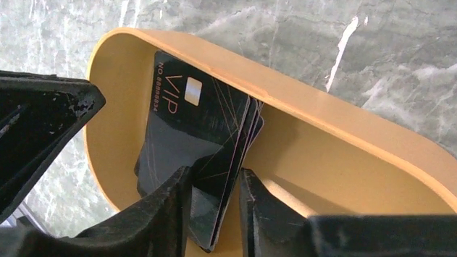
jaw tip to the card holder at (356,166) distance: 0.06 m
